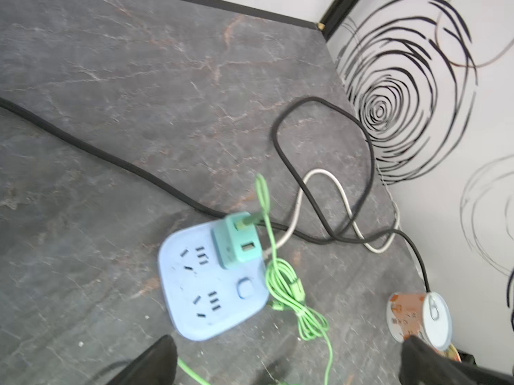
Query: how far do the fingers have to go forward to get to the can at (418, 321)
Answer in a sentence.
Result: In the pointing direction, the distance still to close between the jaws and the can at (418, 321) is 17.2 cm.
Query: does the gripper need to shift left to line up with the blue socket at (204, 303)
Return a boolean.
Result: True
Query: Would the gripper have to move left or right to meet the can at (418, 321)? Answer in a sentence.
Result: To reach the can at (418, 321), the hand has to go right.
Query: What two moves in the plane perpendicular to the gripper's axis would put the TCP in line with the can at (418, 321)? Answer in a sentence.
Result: In gripper coordinates, pointing the fingers straight at the can at (418, 321) calls for a shift of 18.6 cm right and 19.9 cm down.
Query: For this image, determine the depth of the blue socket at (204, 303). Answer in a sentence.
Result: In this image, the depth of the blue socket at (204, 303) is roughly 21.6 cm.
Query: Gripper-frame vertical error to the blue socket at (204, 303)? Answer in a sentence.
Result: The up/down offset of the blue socket at (204, 303) from the tool axis, in gripper coordinates, is 8.1 cm down.
